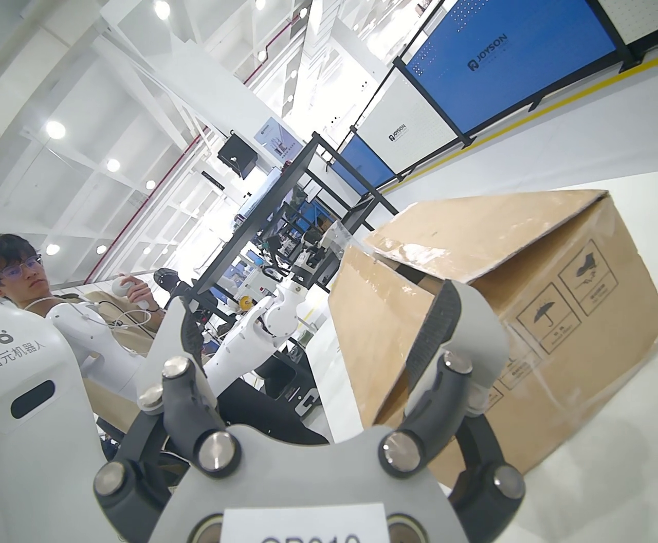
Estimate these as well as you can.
Checking: how far is the surface at <565, 488> from my camera right now? Roughly is fine. Tell me briefly.
Roughly 188 millimeters from the viewpoint.
Where along the depth axis is the surface at <475, 129>, counting from the camera? Roughly is fine. Tell me briefly.
Around 2420 millimeters.
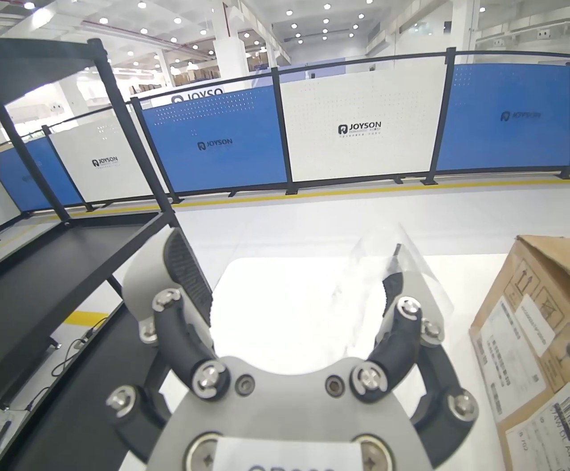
Checking: how far is the surface at <505, 113> from my camera right now? Roughly is fine. Tell me briefly.
Roughly 1806 millimeters from the viewpoint.
Where along the depth axis is the surface at <383, 47>, counting from the camera? Roughly is fine. Tell me briefly.
Around 3968 millimeters.
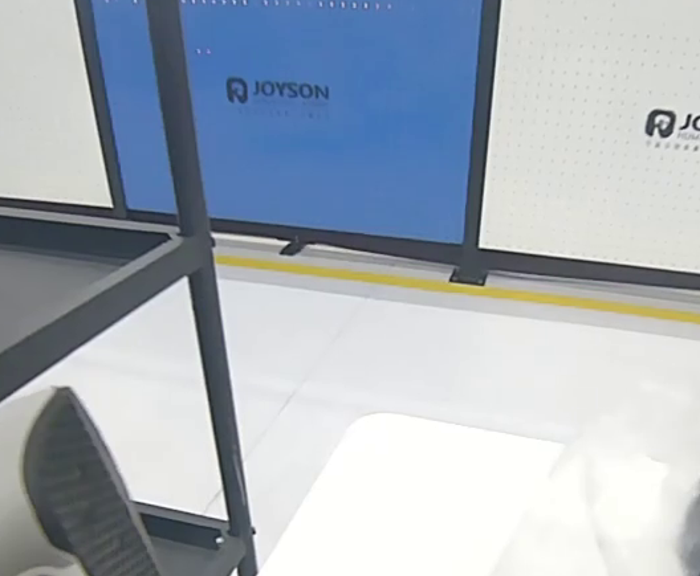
Checking: how far is the surface at <476, 52> from my camera right now? Roughly is fine. Tell me briefly.
Roughly 2218 millimeters from the viewpoint.
Where along the depth axis is the surface at <415, 86>, counting from the camera? Roughly is fine. Tell me briefly.
Around 2311 millimeters.
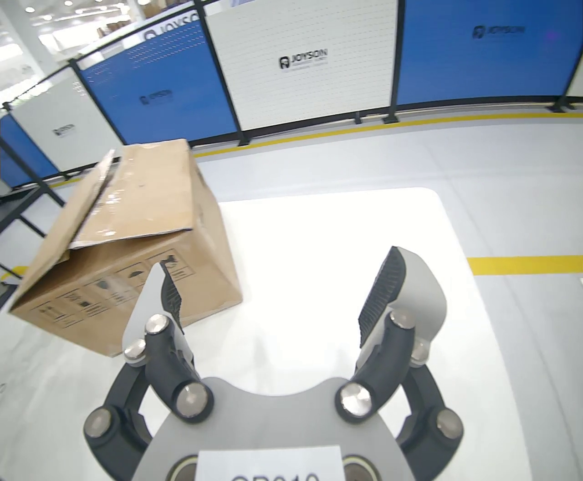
Checking: how far is the surface at <478, 314> from my camera right now? Roughly is fine. Tell me briefly.
Roughly 265 millimeters from the viewpoint.
Where along the depth axis is the surface at <324, 119>, counting from the camera? Roughly is fine. Tell me briefly.
Around 2154 millimeters.
